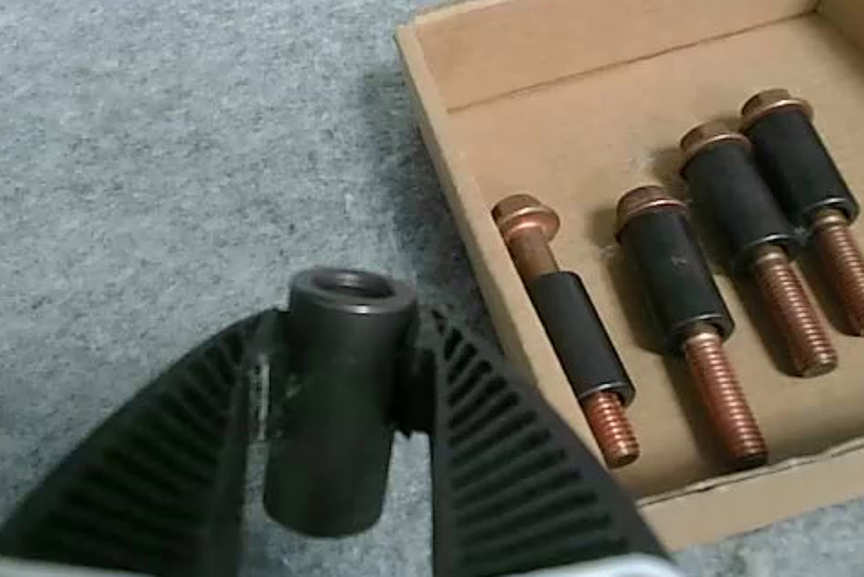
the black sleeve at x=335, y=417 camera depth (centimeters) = 11.9
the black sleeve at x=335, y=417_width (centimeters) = 2.2
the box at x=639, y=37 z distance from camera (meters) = 0.267
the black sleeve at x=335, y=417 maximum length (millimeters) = 40
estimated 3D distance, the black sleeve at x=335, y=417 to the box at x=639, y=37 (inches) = 7.5
